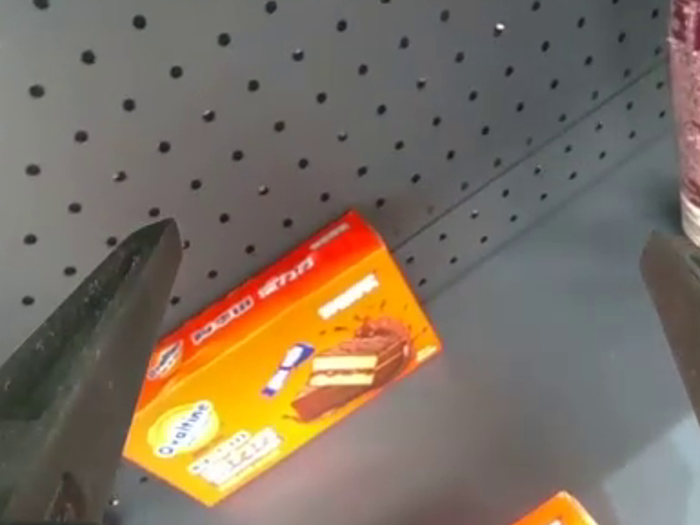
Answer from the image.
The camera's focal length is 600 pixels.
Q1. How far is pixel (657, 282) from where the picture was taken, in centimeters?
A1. 11.9 centimeters

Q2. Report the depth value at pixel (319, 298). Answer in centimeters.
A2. 30.4 centimeters

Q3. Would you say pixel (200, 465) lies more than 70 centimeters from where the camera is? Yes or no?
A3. no

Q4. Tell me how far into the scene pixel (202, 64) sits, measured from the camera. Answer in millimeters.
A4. 261 millimeters

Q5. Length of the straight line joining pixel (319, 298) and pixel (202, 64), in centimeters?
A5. 12.3 centimeters

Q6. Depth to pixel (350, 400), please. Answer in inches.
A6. 14.2 inches

